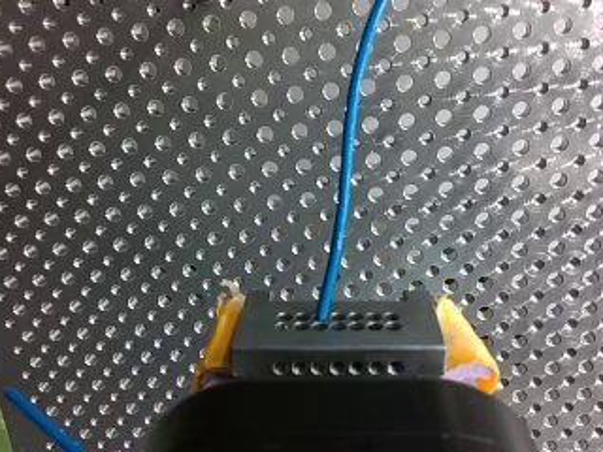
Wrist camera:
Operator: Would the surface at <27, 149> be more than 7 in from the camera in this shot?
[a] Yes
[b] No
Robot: [a]
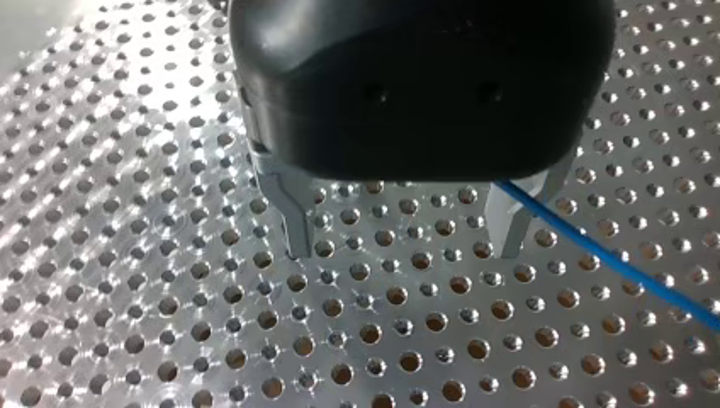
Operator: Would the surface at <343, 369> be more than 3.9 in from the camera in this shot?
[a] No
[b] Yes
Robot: [b]
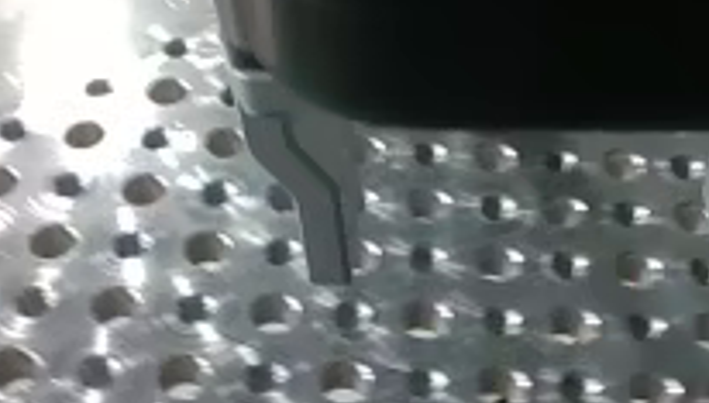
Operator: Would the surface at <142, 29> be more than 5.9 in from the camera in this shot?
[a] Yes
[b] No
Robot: [a]
